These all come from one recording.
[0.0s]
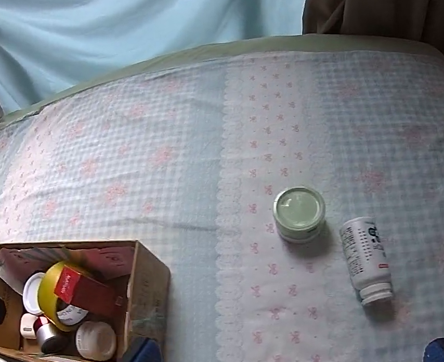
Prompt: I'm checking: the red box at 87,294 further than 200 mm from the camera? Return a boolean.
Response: true

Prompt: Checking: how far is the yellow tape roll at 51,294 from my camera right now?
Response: 376 mm

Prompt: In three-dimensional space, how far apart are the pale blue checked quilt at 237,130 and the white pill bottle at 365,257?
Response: 317 mm

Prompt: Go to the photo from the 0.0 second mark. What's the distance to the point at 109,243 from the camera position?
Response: 382 mm

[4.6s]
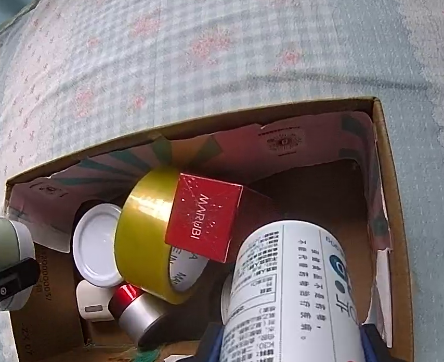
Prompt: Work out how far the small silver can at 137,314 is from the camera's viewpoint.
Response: 231 mm

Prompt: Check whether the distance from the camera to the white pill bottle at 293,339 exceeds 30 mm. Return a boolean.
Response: true

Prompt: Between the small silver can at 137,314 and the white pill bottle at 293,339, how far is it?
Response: 189 mm

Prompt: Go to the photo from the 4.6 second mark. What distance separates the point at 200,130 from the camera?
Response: 192 mm

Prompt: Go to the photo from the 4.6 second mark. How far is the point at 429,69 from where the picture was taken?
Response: 236 mm

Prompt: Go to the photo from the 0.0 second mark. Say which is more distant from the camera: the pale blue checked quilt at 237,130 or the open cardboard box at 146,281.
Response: the pale blue checked quilt

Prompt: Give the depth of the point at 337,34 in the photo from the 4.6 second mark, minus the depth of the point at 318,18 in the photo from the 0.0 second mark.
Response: -448 mm

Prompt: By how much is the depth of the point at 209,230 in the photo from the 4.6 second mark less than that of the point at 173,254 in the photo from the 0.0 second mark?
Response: 292 mm

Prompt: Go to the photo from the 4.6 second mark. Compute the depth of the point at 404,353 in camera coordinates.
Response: 124 mm

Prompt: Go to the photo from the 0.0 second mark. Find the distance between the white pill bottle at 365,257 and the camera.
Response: 337 mm

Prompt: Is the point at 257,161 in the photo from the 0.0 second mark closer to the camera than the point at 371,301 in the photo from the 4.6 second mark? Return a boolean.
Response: false

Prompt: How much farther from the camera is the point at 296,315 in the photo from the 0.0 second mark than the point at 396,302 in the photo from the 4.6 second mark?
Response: 227 mm

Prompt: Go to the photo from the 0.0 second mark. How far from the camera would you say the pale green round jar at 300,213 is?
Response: 399 mm

